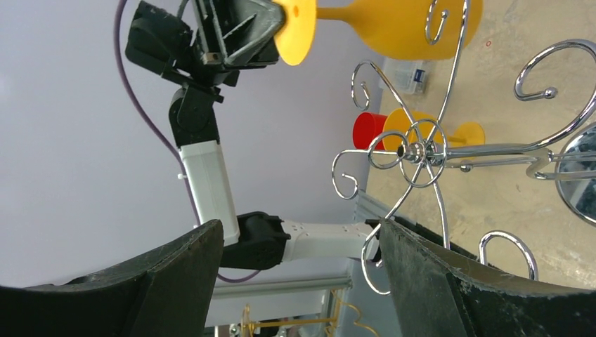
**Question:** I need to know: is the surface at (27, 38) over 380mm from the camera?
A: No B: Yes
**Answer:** B

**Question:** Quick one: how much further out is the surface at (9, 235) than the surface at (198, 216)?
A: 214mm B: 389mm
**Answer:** A

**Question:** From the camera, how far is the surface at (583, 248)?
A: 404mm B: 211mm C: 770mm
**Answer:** A

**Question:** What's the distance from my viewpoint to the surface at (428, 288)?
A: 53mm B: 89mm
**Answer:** B

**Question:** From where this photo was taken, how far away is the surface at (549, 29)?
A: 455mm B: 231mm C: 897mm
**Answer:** A

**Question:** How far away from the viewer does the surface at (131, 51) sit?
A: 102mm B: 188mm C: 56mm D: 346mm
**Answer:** D

